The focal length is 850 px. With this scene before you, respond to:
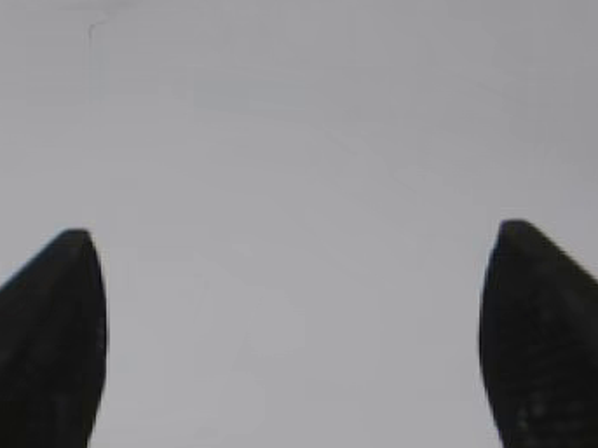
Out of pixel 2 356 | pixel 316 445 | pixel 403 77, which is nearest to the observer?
pixel 2 356

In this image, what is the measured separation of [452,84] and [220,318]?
0.170 m

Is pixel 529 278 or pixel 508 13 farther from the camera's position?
pixel 508 13

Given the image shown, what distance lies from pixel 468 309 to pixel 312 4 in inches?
7.22

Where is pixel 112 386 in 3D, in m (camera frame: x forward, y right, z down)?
(0.331, -0.070, 0.060)

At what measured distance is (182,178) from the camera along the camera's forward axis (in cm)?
38.1

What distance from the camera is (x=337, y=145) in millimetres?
398

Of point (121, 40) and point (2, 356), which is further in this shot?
point (121, 40)

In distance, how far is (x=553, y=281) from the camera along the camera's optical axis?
0.102 m

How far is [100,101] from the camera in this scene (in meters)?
0.398

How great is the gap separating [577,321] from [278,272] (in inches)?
10.67

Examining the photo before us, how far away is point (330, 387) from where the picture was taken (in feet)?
1.111

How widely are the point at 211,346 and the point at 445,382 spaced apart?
0.302ft

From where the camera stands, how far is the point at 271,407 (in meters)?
0.333

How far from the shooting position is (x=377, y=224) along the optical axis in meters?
0.378

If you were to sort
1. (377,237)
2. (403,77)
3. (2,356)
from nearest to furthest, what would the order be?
1. (2,356)
2. (377,237)
3. (403,77)

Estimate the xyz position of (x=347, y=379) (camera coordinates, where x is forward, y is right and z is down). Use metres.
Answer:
(0.341, 0.019, 0.059)

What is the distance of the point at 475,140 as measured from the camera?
0.406 meters

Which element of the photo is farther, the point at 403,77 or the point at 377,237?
the point at 403,77

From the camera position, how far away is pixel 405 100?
416 mm

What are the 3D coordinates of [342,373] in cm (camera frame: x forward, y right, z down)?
(34.2, 1.7, 5.8)

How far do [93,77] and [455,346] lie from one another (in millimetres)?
207

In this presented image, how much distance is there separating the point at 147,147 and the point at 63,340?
29.2cm
